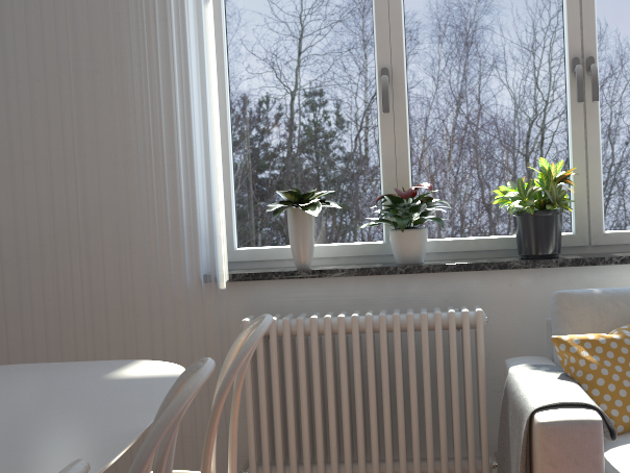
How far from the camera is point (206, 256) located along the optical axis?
3478 millimetres

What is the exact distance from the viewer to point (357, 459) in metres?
3.53

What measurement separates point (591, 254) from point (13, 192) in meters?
2.22

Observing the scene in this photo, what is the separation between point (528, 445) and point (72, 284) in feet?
6.15

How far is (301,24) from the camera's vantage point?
3.75 m

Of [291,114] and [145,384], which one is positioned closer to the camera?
[145,384]

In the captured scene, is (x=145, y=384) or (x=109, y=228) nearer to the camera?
(x=145, y=384)

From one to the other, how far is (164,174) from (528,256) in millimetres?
1407

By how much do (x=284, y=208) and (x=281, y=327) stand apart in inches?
17.4

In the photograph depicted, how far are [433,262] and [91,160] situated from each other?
4.45 ft

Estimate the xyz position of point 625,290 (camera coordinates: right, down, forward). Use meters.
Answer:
(1.06, 0.18, 3.10)

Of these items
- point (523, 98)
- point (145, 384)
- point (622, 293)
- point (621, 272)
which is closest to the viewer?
point (145, 384)

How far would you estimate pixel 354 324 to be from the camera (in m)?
3.29

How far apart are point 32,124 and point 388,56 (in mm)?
1386

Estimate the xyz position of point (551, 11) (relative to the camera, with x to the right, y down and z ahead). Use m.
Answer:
(0.94, -0.90, 3.64)

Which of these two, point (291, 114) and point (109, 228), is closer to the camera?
point (109, 228)

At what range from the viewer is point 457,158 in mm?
3696

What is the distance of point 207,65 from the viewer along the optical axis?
136 inches

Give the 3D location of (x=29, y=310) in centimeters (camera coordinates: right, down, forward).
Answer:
(-108, 28, 358)

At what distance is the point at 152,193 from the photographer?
3.51m

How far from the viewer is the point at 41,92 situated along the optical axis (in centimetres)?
353

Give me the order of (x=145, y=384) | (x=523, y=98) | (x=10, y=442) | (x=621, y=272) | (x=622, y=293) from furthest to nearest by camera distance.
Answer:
(x=523, y=98) > (x=621, y=272) > (x=622, y=293) > (x=145, y=384) > (x=10, y=442)

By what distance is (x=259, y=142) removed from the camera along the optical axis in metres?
3.78
